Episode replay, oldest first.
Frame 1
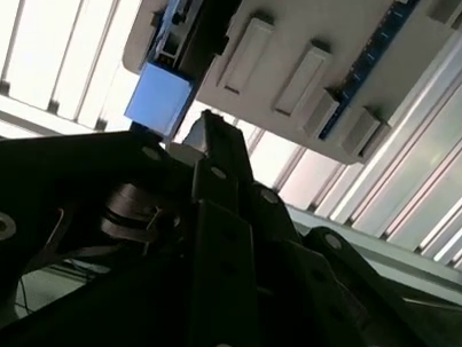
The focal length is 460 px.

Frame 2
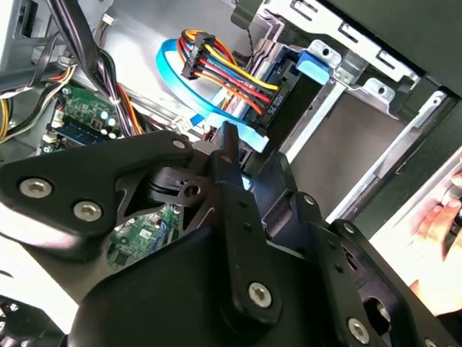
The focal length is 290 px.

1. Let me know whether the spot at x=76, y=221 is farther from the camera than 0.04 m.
Yes.
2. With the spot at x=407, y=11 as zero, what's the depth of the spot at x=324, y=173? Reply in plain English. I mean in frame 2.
Roughly 0.128 m.
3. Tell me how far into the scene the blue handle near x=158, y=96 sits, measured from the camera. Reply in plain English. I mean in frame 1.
Looks like 0.186 m.
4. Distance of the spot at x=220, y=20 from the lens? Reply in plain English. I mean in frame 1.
About 0.176 m from the camera.
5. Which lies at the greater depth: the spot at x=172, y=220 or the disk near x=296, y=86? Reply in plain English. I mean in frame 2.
That's the spot at x=172, y=220.
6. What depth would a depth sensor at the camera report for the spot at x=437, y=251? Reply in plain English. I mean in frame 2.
0.349 m.
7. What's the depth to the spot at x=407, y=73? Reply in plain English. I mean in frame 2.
The spot at x=407, y=73 sits about 0.135 m away.
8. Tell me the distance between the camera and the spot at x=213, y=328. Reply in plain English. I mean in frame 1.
0.069 m or so.
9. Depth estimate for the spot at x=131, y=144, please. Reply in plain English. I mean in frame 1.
0.112 m or so.
